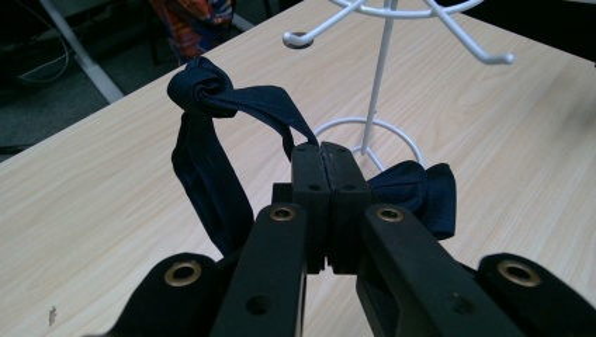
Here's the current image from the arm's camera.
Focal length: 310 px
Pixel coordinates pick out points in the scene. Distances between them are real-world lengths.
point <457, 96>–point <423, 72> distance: 0.060 metres.
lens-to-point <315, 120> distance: 0.387 metres.
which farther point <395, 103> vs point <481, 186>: Point <395, 103>.
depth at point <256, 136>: 0.374 metres.
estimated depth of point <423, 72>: 0.436 metres.
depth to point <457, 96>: 0.407 metres.
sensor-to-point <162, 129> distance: 0.385 metres.
